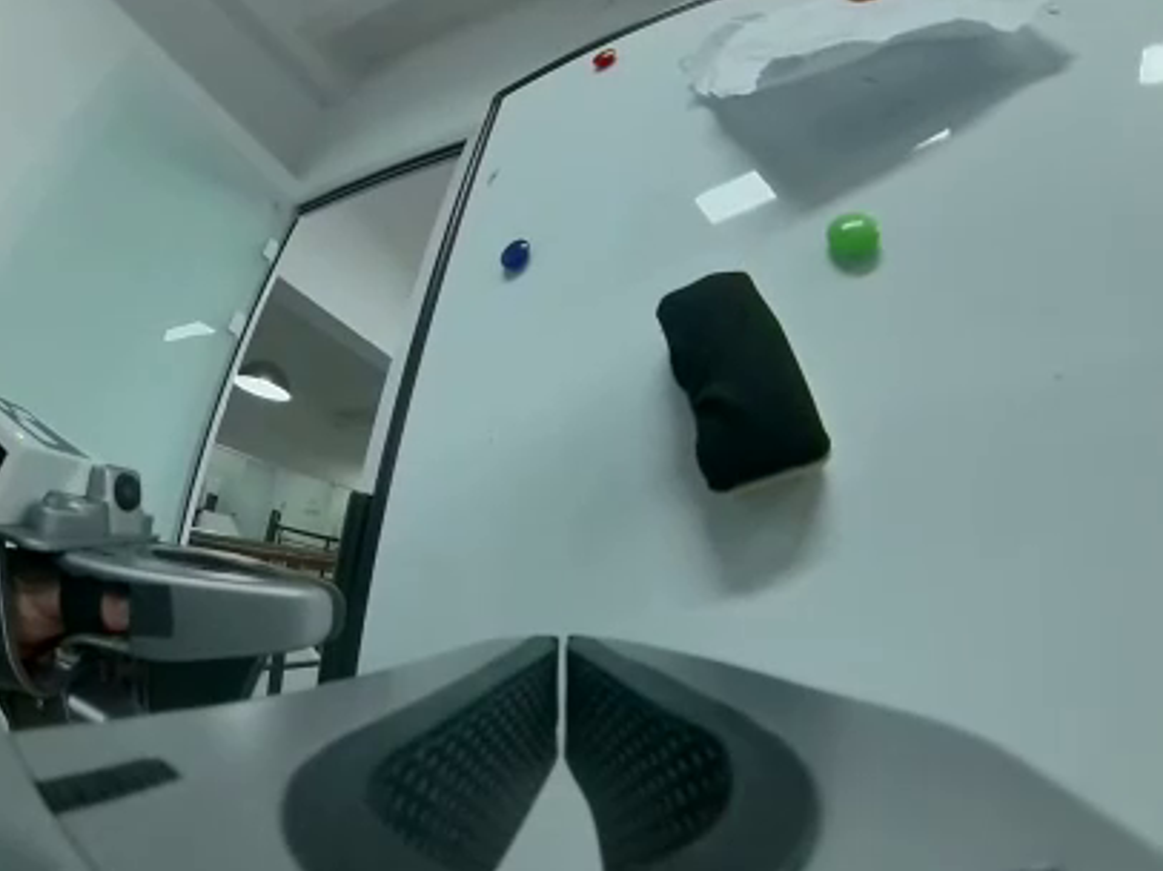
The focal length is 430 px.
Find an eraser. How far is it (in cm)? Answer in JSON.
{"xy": [740, 379], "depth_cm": 18.0}
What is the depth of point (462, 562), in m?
0.275
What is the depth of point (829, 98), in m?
0.254
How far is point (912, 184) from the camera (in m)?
0.202
